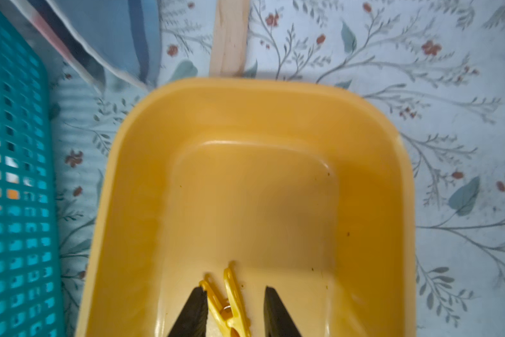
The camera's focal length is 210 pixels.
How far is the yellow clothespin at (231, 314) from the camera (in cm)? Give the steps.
Real size ≈ 2.2 cm
Edge pixels: (216, 321), (243, 310)
Size in pixels = sqrt((243 - 216)^2 + (321 - 310)^2) = 29 px
Depth = focal length * real size / size in pixels = 210 * 2.2 / 29 = 15.9 cm
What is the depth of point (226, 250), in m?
0.172
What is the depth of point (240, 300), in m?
0.162
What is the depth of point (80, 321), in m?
0.110
